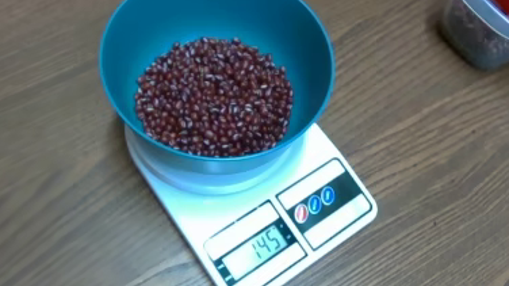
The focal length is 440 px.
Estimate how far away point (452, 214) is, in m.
0.398
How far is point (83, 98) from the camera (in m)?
0.404
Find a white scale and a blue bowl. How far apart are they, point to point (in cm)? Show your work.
White scale: at (263, 218), depth ≈ 35.6 cm
Blue bowl: at (202, 2), depth ≈ 35.7 cm
Difference across the image ≈ 18.3 cm
Depth difference = 35.7 - 35.6 = 0.1 cm
Total distance = √(difference across the image² + depth difference²) = √(18.3² + 0.1²) = 18.3 cm
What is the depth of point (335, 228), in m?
0.365
